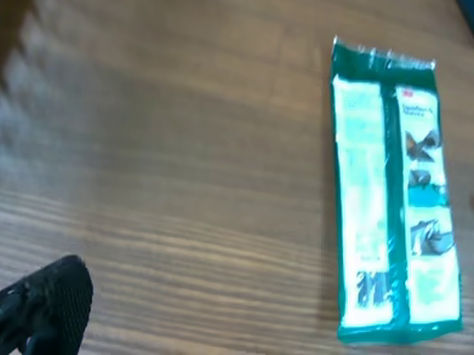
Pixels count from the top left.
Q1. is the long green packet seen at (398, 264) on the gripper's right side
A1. yes

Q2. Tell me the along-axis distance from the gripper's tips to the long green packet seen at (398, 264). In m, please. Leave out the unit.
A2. 0.208

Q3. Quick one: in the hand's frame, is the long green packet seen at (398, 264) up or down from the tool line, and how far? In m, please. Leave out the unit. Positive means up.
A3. -0.197

